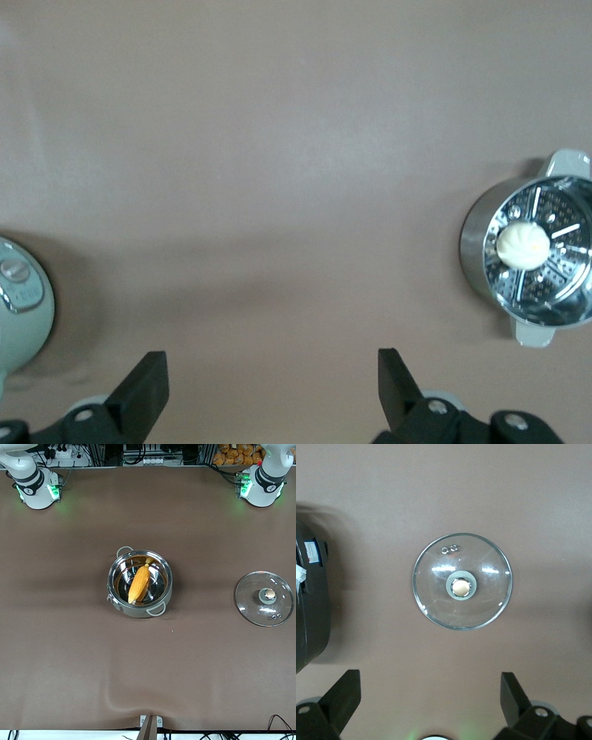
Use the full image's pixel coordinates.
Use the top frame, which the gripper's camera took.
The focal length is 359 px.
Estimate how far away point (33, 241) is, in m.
0.61
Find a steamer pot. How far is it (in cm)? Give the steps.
Pixel: (478, 243)
Opposite edges: (525, 179), (525, 345)
Size in the image = 345 - 179 = 166 px
True size ≈ 26.7 cm
Depth = focal length × true size / size in the image = 359 × 26.7 / 166 = 57.7 cm
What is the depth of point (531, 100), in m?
0.58
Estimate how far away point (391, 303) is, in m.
0.62
